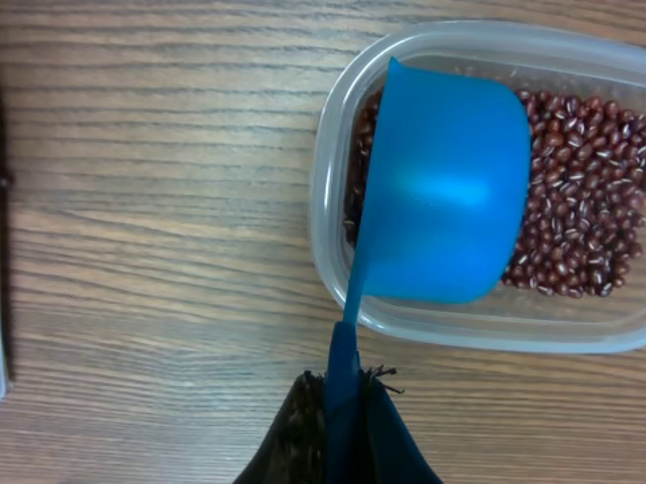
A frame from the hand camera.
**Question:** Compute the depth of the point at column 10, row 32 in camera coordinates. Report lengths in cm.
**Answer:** 20.7 cm.

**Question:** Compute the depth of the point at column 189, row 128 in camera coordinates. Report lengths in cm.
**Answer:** 21.8 cm.

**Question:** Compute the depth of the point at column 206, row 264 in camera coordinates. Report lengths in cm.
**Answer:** 23.4 cm.

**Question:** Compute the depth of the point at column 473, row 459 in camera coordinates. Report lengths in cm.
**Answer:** 26.7 cm.

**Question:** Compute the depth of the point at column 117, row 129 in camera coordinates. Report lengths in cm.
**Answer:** 21.7 cm.

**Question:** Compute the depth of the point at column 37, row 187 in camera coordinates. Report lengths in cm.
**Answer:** 22.4 cm.

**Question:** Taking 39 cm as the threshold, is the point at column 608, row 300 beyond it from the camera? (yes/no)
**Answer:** No.

